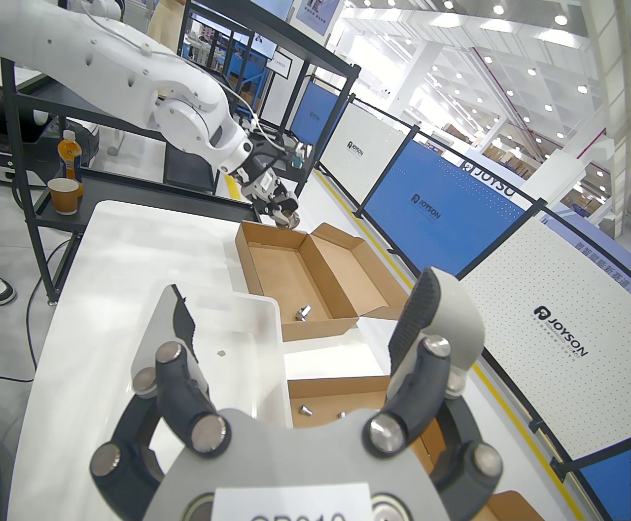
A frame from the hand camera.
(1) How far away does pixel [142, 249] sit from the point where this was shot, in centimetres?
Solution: It's about 45.8 cm away.
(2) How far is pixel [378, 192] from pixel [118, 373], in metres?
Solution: Just about 2.480 m.
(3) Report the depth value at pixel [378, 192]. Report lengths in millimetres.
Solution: Its depth is about 2435 mm.
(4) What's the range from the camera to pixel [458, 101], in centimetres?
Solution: Maybe 442.5 cm.
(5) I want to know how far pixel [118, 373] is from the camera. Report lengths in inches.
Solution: Its depth is about 12.0 in.
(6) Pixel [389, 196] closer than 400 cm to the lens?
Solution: yes
